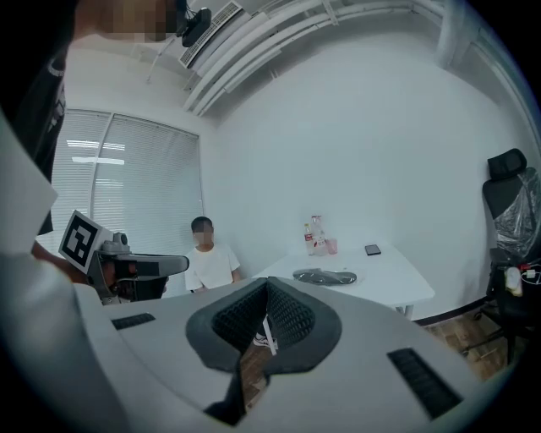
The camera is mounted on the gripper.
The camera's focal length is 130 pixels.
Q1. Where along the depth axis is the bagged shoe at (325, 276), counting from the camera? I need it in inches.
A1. roughly 19.4 in

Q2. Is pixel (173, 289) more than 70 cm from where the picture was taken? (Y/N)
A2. Y

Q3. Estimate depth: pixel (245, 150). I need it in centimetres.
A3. roughly 128.4 cm

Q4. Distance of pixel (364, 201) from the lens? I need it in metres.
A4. roughly 0.733 m

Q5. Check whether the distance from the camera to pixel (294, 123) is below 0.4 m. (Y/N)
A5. N

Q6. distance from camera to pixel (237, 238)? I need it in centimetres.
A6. roughly 139.9 cm

